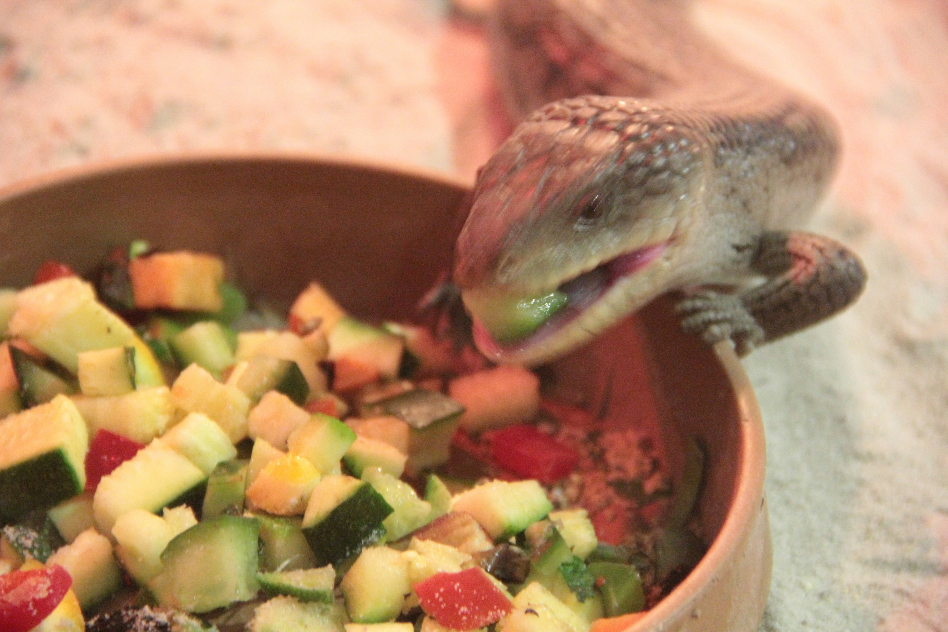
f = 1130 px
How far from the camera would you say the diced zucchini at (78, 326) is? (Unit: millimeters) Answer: The depth is 182mm.
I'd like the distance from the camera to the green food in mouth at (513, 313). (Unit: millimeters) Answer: Its depth is about 165mm.
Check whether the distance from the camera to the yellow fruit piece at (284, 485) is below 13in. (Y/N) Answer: Y.
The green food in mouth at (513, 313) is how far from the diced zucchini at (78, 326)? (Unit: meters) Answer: I get 0.072m.
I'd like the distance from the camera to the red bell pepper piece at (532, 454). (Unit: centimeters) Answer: Close to 19.7cm.
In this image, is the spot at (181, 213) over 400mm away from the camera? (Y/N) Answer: N.
